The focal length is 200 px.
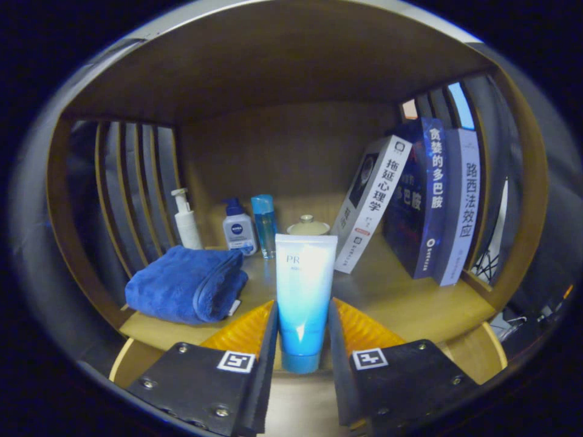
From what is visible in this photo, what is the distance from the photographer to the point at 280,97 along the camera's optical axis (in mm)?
334

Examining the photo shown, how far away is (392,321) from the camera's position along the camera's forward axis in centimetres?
18.4

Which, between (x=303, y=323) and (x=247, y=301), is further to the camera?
(x=247, y=301)

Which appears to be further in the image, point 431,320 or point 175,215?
point 175,215

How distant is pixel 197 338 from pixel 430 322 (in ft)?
0.95

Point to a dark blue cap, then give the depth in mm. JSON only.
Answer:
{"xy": [234, 208], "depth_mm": 381}

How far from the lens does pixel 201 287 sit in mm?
208

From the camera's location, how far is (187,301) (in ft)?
0.62

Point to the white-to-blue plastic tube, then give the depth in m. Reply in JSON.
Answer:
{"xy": [305, 291], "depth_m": 0.121}

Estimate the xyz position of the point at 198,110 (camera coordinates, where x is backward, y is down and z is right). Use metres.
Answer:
(-0.321, -0.259, -0.196)

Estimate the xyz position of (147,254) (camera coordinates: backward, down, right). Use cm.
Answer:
(-28.9, 7.1, -26.7)

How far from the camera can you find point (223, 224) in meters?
0.39

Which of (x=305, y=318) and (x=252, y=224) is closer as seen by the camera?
(x=305, y=318)

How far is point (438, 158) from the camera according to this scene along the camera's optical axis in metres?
0.19

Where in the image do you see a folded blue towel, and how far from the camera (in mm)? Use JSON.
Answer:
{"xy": [187, 284], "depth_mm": 213}

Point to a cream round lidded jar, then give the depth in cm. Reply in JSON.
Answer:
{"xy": [308, 227], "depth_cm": 36.4}

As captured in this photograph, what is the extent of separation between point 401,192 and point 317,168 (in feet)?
0.62

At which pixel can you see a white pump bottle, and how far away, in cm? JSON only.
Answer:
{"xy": [185, 222], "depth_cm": 35.5}

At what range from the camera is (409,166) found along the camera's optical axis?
9.93 inches

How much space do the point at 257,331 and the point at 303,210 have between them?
0.37 m

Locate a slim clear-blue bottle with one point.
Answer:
(264, 222)

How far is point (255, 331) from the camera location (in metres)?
0.09

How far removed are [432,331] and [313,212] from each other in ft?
1.18
